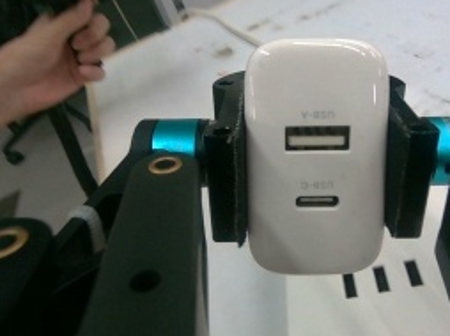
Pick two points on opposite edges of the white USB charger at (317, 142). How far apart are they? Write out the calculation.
Actual span ≈ 5.7 cm
Edge pixels: (317, 39), (317, 273)
Span in the image = 273 - 39 = 234 px
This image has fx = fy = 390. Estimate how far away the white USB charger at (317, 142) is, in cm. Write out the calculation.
Distance = focal length * actual span / span in the image = 390 * 5.7 / 234 = 9.5 cm
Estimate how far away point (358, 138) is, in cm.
9.1
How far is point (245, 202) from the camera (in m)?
0.094
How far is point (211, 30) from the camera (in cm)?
55.2
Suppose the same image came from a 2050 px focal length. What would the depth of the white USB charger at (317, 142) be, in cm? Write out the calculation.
Distance = focal length * actual span / span in the image = 2050 * 5.7 / 234 = 49.9 cm
